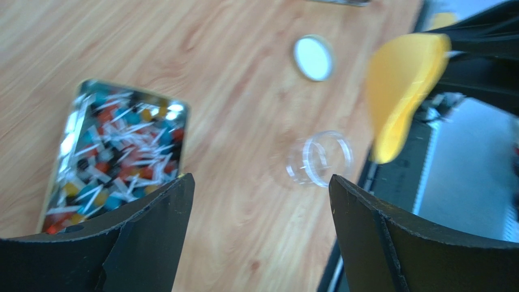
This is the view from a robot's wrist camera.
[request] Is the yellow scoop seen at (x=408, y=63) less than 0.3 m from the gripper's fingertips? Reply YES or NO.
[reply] YES.
